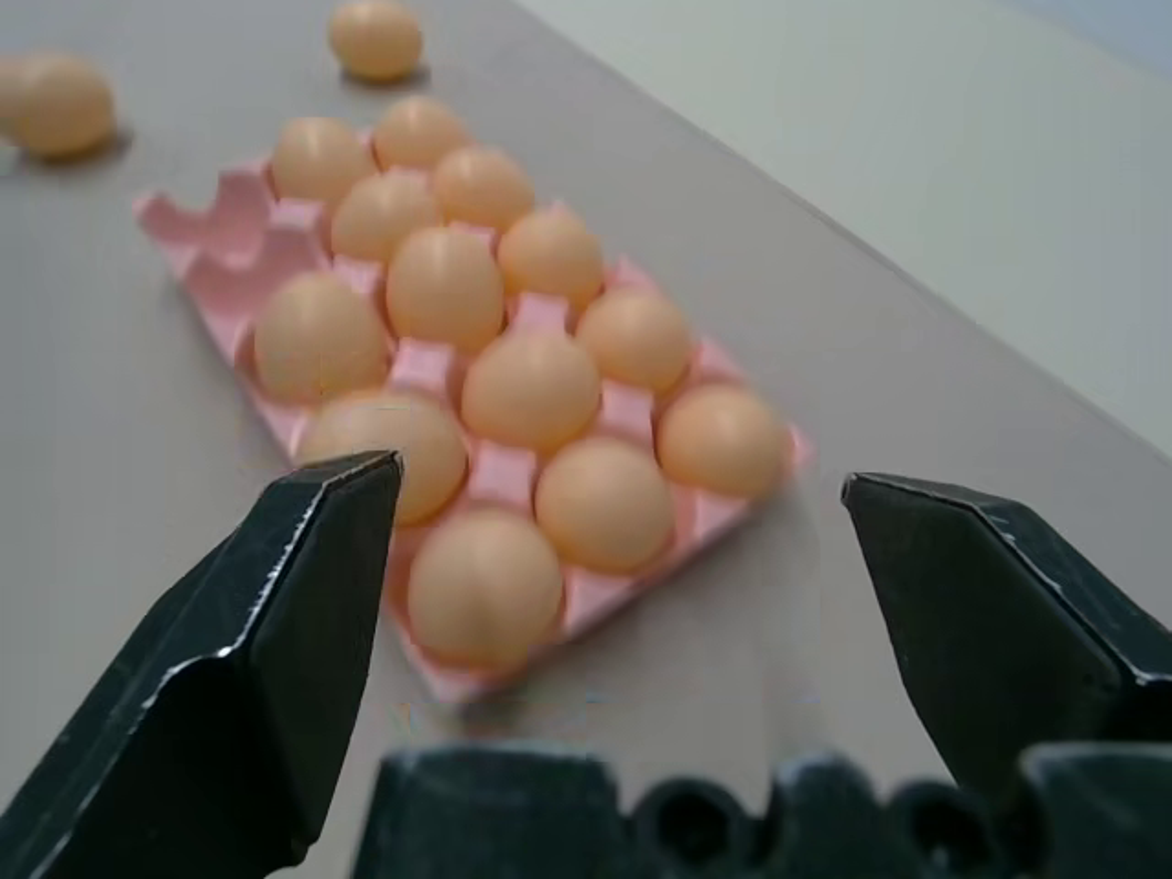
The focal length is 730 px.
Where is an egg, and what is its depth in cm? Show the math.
Location: (486, 572)
Edge pixels: (485, 510), (485, 667)
Size in pixels = 667 - 510 = 157 px
Real size: about 4.0 cm
Distance from the camera = focal length * real size / size in pixels = 730 * 4.0 / 157 = 18.6 cm
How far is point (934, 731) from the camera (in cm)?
8.1
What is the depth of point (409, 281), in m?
0.24
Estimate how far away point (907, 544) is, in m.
0.09
